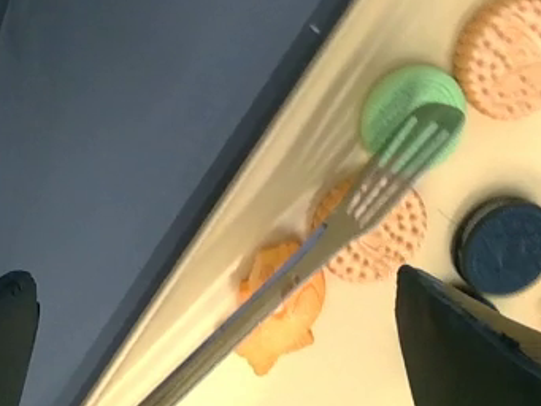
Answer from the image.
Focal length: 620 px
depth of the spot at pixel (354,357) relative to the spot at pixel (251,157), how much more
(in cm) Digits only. 5.2
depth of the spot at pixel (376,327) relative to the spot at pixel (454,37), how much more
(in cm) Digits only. 4.1
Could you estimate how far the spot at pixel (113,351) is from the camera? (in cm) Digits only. 26.4
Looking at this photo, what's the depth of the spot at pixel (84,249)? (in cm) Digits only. 24.4
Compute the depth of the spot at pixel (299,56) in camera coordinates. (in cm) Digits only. 24.1
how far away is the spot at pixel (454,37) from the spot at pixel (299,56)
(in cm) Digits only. 6.3
